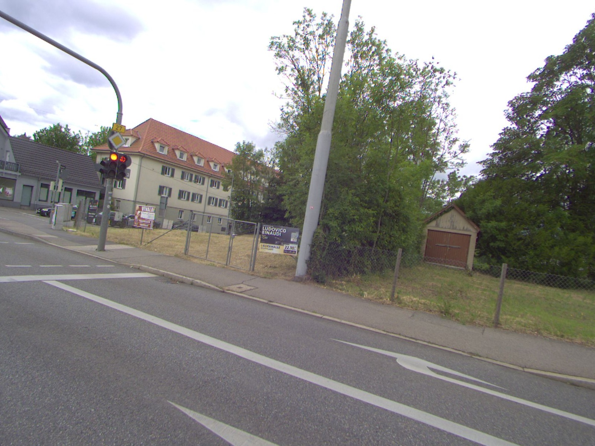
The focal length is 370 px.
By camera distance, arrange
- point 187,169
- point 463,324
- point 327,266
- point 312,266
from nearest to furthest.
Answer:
point 463,324, point 312,266, point 327,266, point 187,169

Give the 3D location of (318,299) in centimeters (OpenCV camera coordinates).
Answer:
(47, 173, 861)

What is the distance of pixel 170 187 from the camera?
5376 centimetres

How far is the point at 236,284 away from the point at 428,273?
1054 centimetres

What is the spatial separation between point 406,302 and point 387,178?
5348mm

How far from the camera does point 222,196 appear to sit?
2538 inches

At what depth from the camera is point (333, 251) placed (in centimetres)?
1107

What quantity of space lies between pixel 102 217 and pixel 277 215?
31.0 metres

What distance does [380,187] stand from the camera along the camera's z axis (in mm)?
12226

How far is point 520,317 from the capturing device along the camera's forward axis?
30.1ft

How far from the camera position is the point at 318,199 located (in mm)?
10441

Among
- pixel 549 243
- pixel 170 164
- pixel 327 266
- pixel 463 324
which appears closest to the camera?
pixel 463 324

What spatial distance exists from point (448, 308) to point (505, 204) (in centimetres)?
1614

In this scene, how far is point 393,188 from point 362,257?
2673mm

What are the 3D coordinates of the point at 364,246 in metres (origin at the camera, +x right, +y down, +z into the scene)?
(2.42, 0.81, 13.40)

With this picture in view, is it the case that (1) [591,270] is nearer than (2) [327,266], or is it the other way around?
(2) [327,266]

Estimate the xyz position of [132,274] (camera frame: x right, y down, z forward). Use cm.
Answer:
(-415, 124, 904)

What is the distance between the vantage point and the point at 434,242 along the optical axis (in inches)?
921

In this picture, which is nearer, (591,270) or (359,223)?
(359,223)

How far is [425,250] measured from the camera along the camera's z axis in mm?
23396

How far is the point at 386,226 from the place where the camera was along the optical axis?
14.0 m

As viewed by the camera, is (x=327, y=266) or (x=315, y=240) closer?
(x=315, y=240)

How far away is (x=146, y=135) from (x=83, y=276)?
48665 mm
